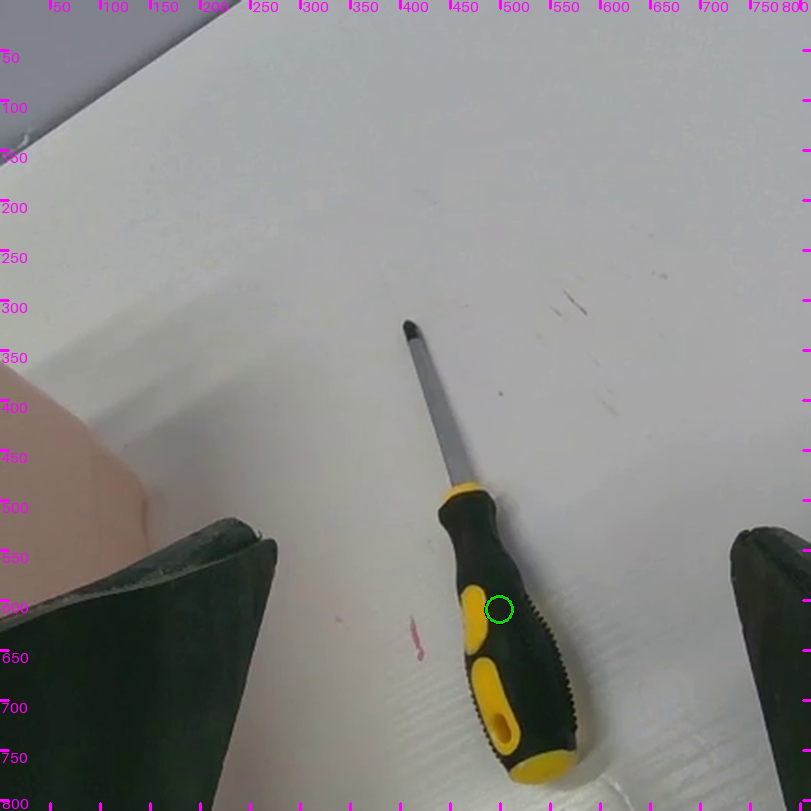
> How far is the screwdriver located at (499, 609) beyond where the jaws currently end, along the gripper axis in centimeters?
Roughly 3.5 cm.
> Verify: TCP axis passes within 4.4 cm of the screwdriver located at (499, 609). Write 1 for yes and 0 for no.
0
